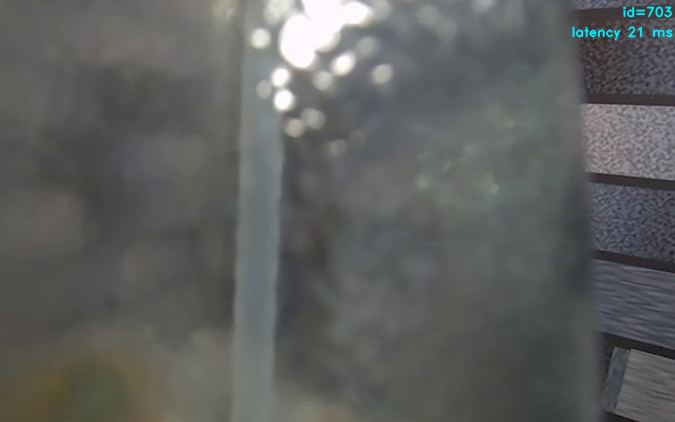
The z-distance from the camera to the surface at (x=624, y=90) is sixty-four centimetres.
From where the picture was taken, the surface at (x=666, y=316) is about sixty-five centimetres away.
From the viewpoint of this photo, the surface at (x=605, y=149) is sixty-five centimetres away.
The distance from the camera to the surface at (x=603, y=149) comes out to sixty-six centimetres.
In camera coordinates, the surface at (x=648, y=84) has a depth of sixty-three centimetres.
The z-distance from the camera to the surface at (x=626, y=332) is sixty-seven centimetres.
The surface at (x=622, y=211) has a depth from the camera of sixty-six centimetres.
